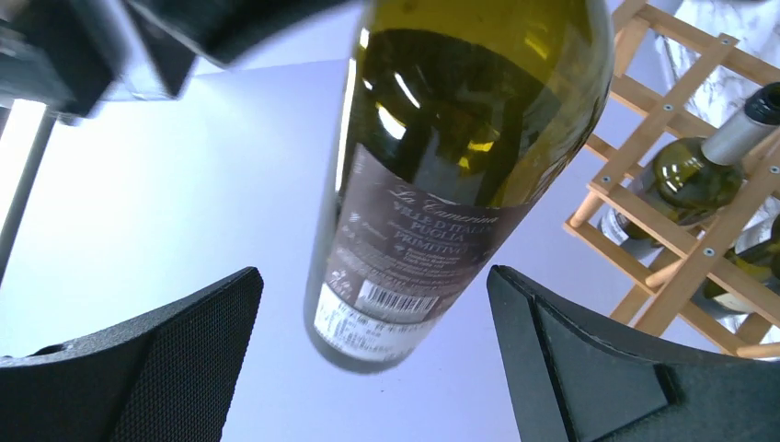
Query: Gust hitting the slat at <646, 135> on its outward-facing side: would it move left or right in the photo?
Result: left
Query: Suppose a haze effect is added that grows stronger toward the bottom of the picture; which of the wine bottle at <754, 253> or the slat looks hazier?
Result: the wine bottle
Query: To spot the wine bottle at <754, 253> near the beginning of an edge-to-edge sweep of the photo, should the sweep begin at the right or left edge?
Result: right
